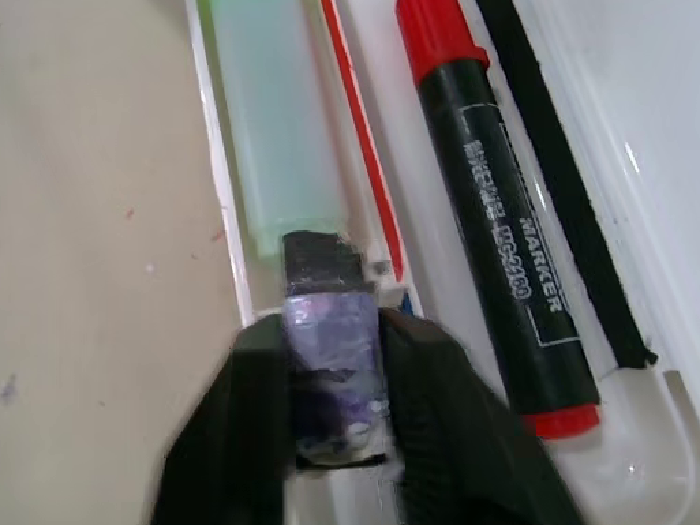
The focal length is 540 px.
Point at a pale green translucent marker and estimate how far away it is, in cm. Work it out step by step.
Position in the image: (283, 132)
Edges: (228, 110), (322, 94)
Size in pixels = √((322 - 228)² + (110 - 94)²) = 95 px
Actual size ≈ 2.5 cm
Distance from the camera = focal length × actual size / size in pixels = 540 × 2.5 / 95 = 14.2 cm
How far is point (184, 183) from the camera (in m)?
0.148
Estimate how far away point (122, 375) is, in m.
0.137
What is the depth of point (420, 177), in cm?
14.4
